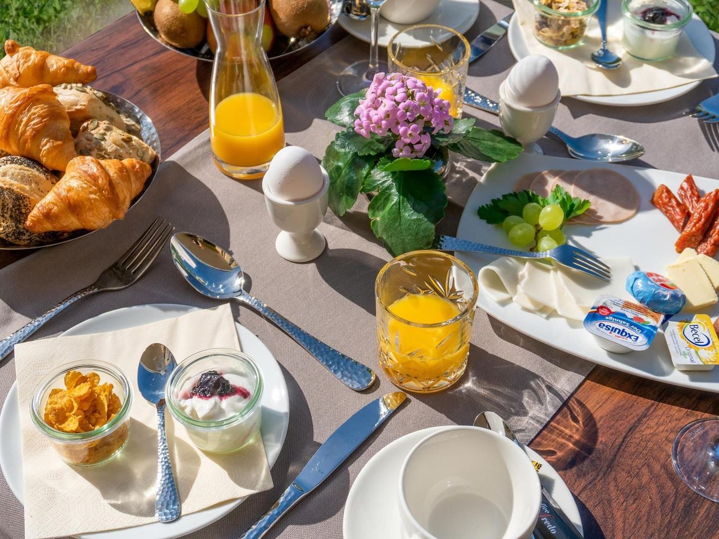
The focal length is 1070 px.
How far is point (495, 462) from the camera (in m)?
0.676
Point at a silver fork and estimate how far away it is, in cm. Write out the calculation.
Pixel: (554, 254)
Edges: (435, 240), (610, 269)
Size in pixels = √((610 - 435)² + (269 - 240)²) = 177 px
True size ≈ 14.0 cm
Distance from the camera = focal length × true size / size in pixels = 1070 × 14.0 / 177 = 84.6 cm
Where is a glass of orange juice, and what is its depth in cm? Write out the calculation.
Pixel: (425, 320)
Edges: (421, 392), (428, 251)
Size in pixels = √((428 - 421)² + (392 - 251)²) = 141 px
True size ≈ 10.5 cm
Distance from the camera = focal length × true size / size in pixels = 1070 × 10.5 / 141 = 79.7 cm
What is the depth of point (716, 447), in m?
0.764
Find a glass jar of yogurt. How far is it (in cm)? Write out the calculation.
Pixel: (217, 399)
Edges: (204, 350), (231, 451)
Size in pixels = √((231 - 204)² + (451 - 350)²) = 105 px
True size ≈ 7.3 cm
Distance from the camera = focal length × true size / size in pixels = 1070 × 7.3 / 105 = 74.4 cm
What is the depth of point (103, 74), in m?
1.064
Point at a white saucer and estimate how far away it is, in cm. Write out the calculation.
Pixel: (631, 99)
Edges: (514, 56), (713, 63)
Size in pixels = √((713 - 514)² + (63 - 56)²) = 199 px
True size ≈ 19.4 cm
Distance from the camera = focal length × true size / size in pixels = 1070 × 19.4 / 199 = 104.3 cm
